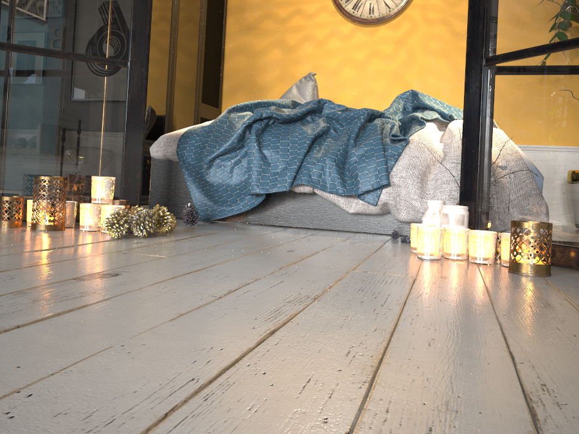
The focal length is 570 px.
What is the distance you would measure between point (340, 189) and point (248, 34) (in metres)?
2.98

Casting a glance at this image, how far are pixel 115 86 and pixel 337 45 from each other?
9.48ft

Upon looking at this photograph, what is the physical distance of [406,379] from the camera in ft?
2.15

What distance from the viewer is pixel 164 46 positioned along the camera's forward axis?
13.0 ft

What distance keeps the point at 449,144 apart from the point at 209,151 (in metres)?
1.10

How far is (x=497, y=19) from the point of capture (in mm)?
1870

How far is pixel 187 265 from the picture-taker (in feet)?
4.49

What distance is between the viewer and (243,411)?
54 centimetres

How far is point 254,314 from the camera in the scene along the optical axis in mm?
920

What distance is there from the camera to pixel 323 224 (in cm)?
264

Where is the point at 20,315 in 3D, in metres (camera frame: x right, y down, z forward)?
(-0.39, 0.14, 0.82)

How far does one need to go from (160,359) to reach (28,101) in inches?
69.2

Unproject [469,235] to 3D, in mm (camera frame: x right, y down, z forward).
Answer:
(535, 55, 1719)

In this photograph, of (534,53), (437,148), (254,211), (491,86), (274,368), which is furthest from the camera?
(254,211)

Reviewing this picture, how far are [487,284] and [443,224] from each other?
53 cm

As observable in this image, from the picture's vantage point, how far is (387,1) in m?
4.57

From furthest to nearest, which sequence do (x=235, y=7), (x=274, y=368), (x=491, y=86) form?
1. (x=235, y=7)
2. (x=491, y=86)
3. (x=274, y=368)

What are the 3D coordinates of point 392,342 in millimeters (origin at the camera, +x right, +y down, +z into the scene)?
(140, 171, 801)

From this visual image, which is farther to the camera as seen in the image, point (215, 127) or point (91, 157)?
point (215, 127)

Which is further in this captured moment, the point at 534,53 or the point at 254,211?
the point at 254,211

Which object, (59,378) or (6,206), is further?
(6,206)

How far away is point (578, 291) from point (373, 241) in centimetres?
96

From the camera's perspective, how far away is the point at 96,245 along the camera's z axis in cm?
166
